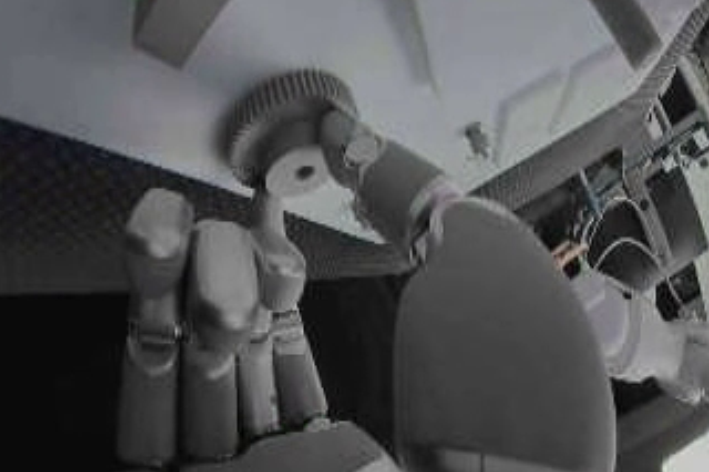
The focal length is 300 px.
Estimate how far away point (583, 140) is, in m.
0.345
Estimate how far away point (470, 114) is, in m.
0.178
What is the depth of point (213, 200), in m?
0.165
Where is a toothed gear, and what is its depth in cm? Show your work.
Location: (289, 98)
Edge pixels: (226, 158), (338, 78)
Size in pixels = sqrt((338 - 226)^2 + (158 - 78)^2) = 138 px
Physical size: about 5.3 cm
Distance = focal length * physical size / size in pixels = 300 * 5.3 / 138 = 11.5 cm
